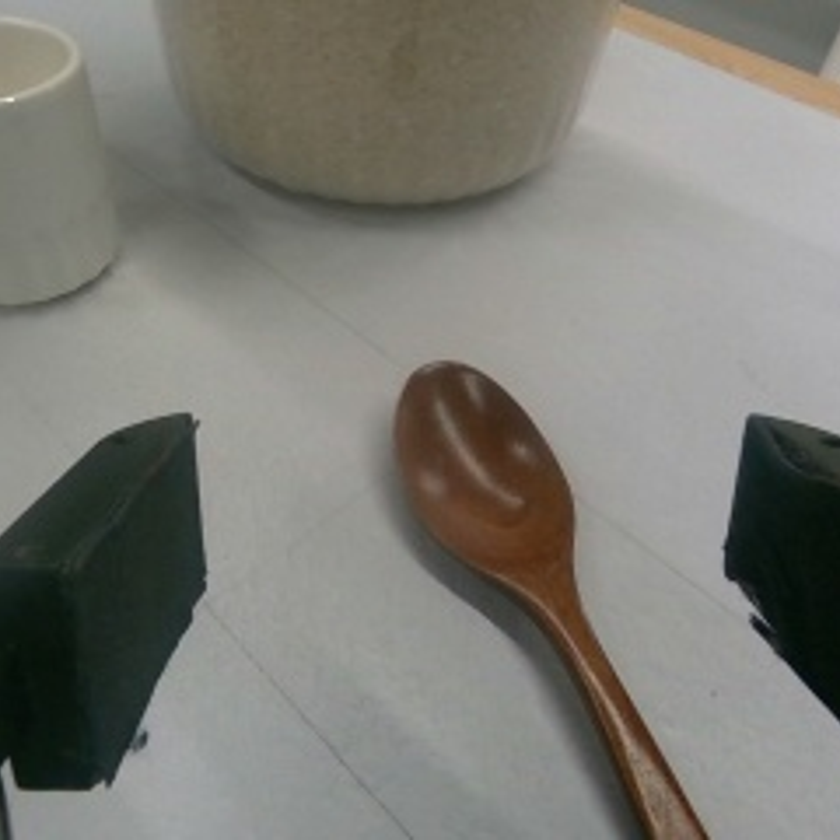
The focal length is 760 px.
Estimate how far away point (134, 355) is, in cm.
23.4
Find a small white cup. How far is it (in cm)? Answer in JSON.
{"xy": [8, 117], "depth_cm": 19.8}
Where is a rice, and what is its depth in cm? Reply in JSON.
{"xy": [376, 99], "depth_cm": 24.2}
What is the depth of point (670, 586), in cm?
19.2
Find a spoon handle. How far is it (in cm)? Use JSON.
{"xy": [659, 799], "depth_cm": 15.0}
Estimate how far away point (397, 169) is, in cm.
26.4
